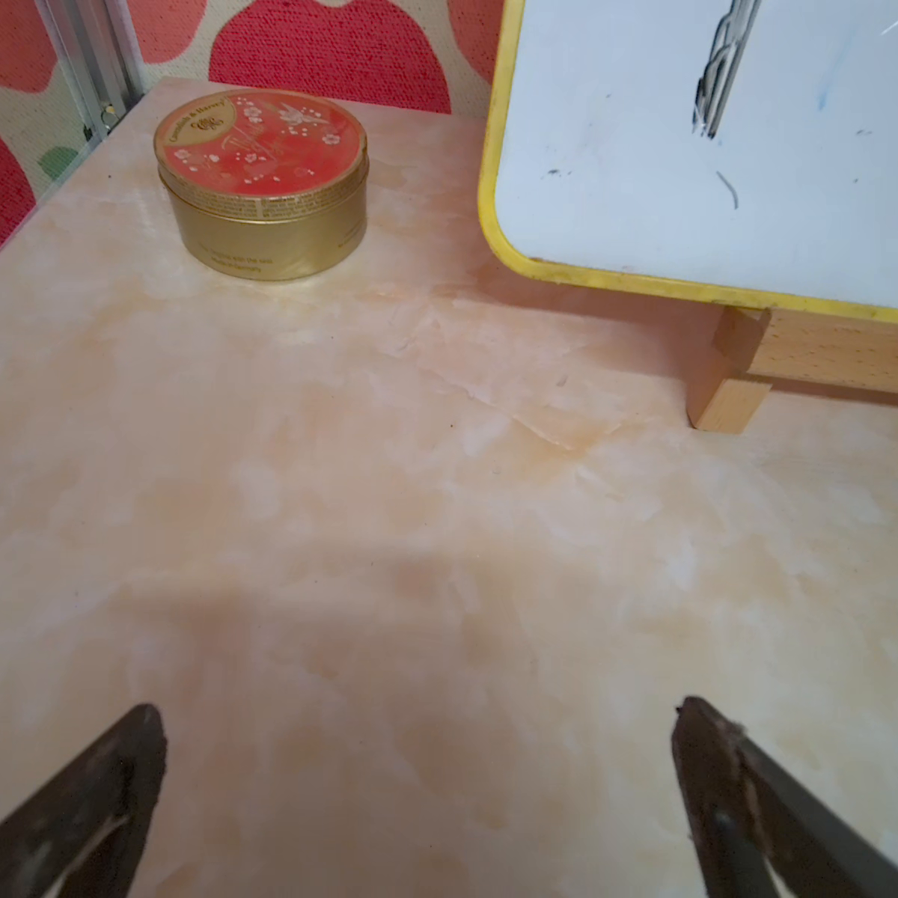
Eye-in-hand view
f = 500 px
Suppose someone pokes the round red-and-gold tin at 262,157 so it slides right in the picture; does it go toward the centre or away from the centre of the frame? toward the centre
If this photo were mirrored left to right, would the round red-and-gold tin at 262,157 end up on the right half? yes
